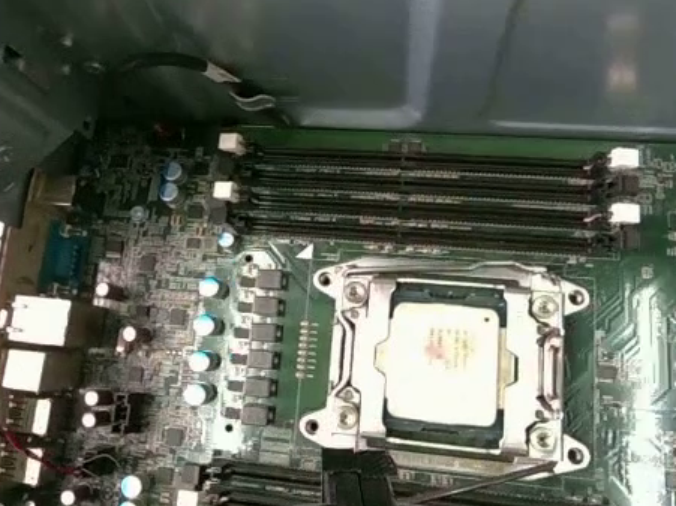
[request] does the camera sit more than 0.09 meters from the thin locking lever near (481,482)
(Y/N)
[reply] Y
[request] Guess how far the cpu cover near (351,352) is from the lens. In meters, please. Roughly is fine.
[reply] 0.22 meters
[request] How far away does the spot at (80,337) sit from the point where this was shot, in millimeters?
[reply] 224 millimeters
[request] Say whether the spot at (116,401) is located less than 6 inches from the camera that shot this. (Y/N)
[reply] N
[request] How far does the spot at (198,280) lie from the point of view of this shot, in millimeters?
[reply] 241 millimeters
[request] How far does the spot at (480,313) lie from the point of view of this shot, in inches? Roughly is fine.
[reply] 9 inches
